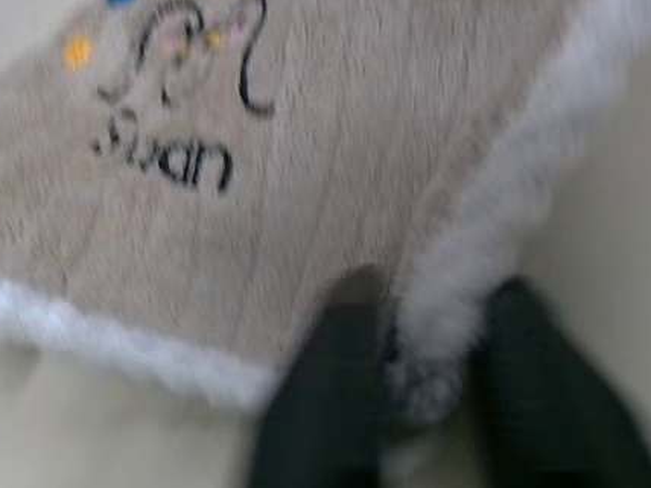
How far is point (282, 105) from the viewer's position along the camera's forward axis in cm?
11.8

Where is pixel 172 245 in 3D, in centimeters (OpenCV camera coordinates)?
(-3.0, 0.0, 11.9)

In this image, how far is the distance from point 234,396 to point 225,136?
52 millimetres

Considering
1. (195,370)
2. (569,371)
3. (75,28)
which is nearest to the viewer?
(569,371)

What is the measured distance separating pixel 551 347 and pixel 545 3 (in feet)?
0.157

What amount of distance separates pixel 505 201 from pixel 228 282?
55mm

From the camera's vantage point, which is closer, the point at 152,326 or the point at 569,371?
the point at 569,371

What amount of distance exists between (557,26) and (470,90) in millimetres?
17

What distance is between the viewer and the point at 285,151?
0.115m

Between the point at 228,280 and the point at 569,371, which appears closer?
the point at 569,371

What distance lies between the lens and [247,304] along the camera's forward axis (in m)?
0.109

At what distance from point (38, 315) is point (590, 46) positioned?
0.355 ft

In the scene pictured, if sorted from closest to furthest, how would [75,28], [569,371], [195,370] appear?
1. [569,371]
2. [195,370]
3. [75,28]

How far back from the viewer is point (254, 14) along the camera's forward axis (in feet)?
0.424

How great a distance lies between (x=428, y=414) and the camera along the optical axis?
2.94 inches

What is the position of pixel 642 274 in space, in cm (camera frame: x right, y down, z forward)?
(4.3, 0.4, 7.9)

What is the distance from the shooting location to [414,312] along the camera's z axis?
0.075 m

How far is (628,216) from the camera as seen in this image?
7.9 cm

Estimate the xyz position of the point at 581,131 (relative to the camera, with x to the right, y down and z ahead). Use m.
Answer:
(0.035, -0.015, 0.079)

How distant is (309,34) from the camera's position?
119 mm

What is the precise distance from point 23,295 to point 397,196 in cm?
7.7

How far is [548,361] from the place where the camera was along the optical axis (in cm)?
6.8
